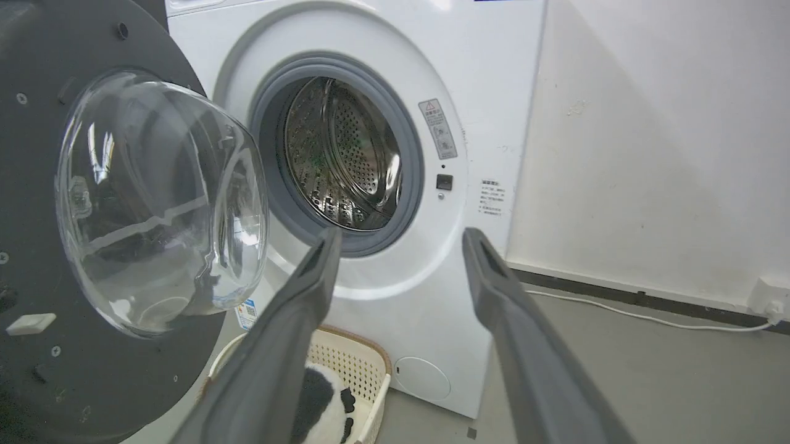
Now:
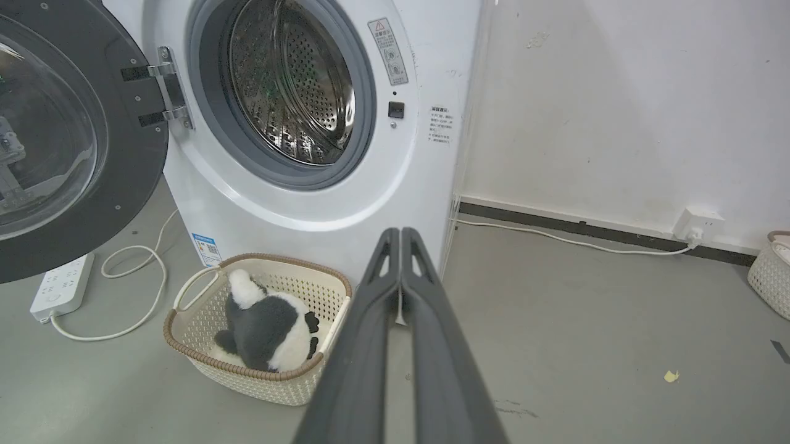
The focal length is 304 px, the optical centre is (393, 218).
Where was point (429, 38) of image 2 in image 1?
[480, 117]
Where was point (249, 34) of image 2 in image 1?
[304, 112]
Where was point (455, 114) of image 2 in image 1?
[507, 187]
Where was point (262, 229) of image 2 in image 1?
hidden
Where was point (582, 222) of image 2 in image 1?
[641, 292]
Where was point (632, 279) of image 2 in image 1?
[707, 359]
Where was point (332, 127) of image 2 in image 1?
[372, 191]
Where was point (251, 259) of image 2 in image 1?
hidden
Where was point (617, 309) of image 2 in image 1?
[694, 398]
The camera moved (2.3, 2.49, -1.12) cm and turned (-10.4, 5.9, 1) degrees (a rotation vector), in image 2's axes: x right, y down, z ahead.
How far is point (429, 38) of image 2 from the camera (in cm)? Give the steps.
Match in image 1: (480, 117)
Lens distortion: small
Without the rotation = (480, 117) rotated by (10.4, -5.9, -1) degrees = (450, 53)
Shift in x = 450 - 429 = 21 px
Pixels from centre = 450 - 393 = 57 px
Depth = (focal length * move right - pixels from centre * move ahead) / shift = (304 * 2.3 - 57 * (-1.12)) / 21 = (699.2 - (-63.84)) / 21 = 763.04 / 21 = 36.3 cm
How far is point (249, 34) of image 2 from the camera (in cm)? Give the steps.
Match in image 1: (304, 112)
Lens distortion: small
Without the rotation = (304, 112) rotated by (10.4, -5.9, -1) degrees = (256, 41)
Shift in x = 256 - 249 = 7 px, too small to triangulate
Depth ≈ 56.1 cm
